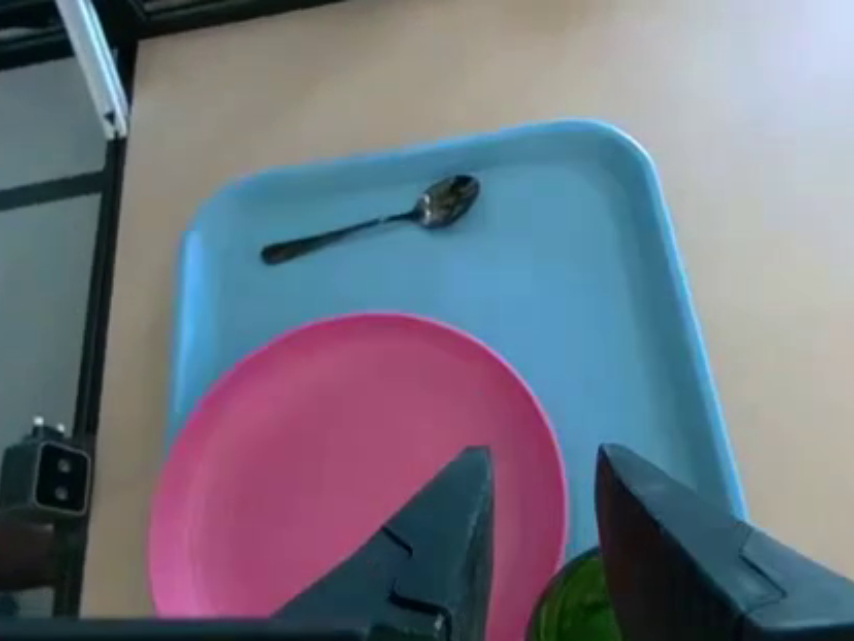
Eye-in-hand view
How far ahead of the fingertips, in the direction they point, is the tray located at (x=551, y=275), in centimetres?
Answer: 37.2 centimetres along the approach axis.
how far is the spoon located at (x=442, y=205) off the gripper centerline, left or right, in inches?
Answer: 1.9 inches to the left or so.
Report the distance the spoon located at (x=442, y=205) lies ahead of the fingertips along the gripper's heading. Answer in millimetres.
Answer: 411 millimetres.
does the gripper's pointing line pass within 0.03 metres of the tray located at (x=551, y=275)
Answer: no
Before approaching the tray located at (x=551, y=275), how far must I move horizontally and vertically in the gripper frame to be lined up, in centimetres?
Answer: It's 3.0 centimetres to the right and 4.8 centimetres down.
